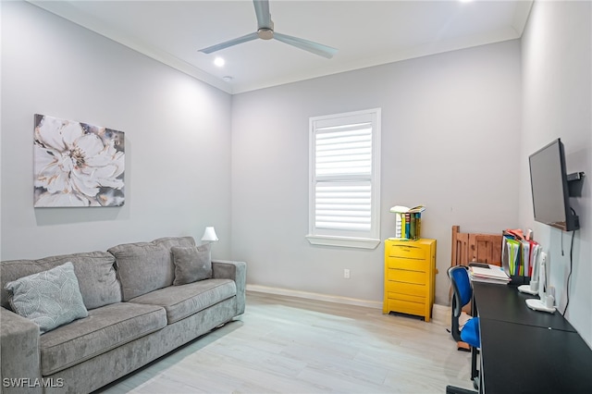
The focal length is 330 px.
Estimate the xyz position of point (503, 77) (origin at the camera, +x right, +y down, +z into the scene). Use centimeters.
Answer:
(221, -128, 354)

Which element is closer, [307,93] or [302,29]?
[302,29]

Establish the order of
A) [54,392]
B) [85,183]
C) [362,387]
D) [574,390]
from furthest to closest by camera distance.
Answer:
1. [85,183]
2. [362,387]
3. [54,392]
4. [574,390]

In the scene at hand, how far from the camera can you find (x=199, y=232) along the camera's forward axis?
4.64 metres

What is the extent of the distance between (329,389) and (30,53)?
12.0 ft

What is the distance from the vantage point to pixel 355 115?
4324mm

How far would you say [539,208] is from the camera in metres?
2.15

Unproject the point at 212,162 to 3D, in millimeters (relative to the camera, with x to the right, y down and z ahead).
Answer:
(-1222, -506, 4852)

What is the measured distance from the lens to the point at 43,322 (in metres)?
2.20

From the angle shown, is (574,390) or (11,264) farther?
(11,264)

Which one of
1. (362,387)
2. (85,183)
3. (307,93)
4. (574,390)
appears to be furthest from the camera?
(307,93)

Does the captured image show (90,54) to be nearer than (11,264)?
No

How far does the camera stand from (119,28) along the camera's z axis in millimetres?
3453

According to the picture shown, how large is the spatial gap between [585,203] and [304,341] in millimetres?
2465

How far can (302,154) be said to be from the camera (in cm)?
468

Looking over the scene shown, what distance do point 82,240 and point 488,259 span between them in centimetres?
413

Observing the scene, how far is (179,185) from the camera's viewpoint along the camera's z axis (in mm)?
4316

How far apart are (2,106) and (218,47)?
1794mm

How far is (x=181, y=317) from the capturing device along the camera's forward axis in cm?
297

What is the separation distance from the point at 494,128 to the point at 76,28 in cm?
434

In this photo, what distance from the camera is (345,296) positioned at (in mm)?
4383

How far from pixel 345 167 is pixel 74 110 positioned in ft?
9.99

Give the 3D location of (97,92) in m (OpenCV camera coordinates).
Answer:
(-2.01, -1.06, 3.36)
